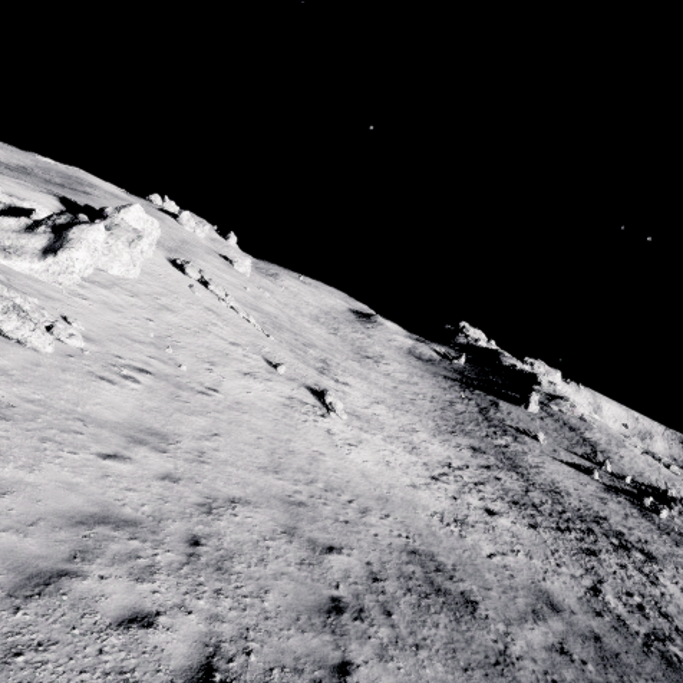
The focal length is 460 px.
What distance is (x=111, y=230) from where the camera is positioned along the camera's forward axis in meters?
20.6

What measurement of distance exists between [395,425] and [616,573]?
49.5 ft

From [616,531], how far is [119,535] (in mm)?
34525

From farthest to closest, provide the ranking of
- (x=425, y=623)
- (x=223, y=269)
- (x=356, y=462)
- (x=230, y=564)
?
(x=223, y=269)
(x=356, y=462)
(x=425, y=623)
(x=230, y=564)

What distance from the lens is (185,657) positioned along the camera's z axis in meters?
5.99

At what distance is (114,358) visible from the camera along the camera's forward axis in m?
14.4

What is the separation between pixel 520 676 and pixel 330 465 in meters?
8.87

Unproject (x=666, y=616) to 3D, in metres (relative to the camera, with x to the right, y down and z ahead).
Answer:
(13.69, 11.49, 19.27)

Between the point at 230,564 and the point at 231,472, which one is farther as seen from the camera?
the point at 231,472

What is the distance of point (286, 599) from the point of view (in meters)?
8.39

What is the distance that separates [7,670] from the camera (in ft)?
15.6

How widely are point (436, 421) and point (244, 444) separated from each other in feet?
114

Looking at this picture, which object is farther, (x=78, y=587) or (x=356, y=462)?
(x=356, y=462)

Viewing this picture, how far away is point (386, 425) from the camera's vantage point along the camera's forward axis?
1221 inches

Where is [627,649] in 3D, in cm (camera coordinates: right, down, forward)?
(880, 936, 1424)

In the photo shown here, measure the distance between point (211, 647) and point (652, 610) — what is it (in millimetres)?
20848

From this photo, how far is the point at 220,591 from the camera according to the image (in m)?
7.56

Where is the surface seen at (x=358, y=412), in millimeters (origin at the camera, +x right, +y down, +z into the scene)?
(1144, 4310, 28942)

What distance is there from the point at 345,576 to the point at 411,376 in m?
59.8

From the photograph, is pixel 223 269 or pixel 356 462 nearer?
pixel 356 462

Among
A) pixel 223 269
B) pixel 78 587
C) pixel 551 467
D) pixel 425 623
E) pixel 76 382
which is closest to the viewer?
pixel 78 587

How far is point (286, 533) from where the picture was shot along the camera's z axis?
1087 centimetres

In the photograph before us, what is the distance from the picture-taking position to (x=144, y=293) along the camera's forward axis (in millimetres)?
21164
